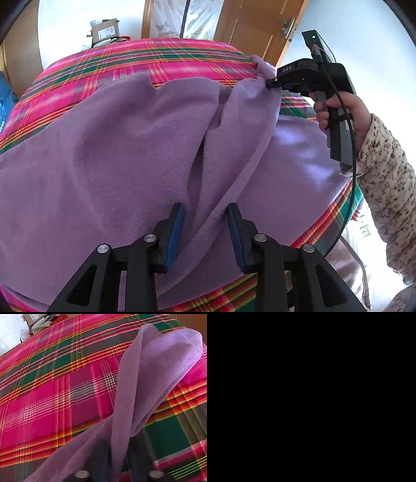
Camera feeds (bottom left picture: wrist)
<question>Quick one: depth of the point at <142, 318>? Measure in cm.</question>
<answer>About 29.2 centimeters from the camera.</answer>
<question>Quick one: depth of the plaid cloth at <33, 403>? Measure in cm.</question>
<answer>About 22.9 centimeters from the camera.</answer>
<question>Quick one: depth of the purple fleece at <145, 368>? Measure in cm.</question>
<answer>About 14.8 centimeters from the camera.</answer>
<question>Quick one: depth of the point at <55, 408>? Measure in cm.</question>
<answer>About 20.5 centimeters from the camera.</answer>
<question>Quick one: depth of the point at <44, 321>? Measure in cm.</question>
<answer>About 98.8 centimeters from the camera.</answer>
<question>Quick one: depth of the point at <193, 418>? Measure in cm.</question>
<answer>About 13.3 centimeters from the camera.</answer>
